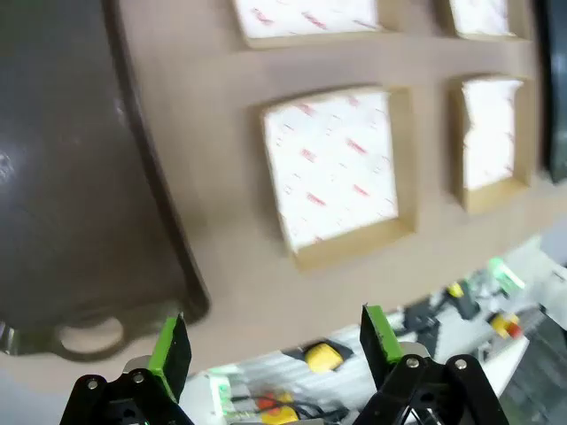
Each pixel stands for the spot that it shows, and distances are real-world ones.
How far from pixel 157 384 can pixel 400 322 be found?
627 mm

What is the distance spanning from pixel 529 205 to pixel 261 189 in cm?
41.2

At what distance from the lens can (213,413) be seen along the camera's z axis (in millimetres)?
483

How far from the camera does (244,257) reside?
29.7 cm

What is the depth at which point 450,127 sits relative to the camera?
0.976 feet

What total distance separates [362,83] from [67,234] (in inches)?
11.52

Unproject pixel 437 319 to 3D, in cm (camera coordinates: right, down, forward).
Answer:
(35.9, 23.9, 66.0)

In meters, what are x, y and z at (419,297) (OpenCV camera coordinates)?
(0.181, 0.107, 0.389)

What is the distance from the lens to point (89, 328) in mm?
284

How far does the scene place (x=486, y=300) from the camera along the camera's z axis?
65.3 cm

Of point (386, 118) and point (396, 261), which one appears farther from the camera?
point (396, 261)

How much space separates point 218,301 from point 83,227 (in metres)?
0.149

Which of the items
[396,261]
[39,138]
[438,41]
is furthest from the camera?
[396,261]

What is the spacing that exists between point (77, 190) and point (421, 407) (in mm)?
272

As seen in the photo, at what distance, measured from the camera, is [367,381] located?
2.233 feet

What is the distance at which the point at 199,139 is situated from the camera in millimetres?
244

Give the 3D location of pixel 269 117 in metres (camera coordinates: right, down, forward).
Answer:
(-0.010, -0.078, 0.245)

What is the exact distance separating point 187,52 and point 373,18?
0.159 metres

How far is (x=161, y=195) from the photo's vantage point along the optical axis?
0.822 feet

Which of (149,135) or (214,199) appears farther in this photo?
(214,199)

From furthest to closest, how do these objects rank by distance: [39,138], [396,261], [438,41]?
[396,261]
[438,41]
[39,138]

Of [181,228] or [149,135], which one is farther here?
[181,228]

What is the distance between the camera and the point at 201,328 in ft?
1.052
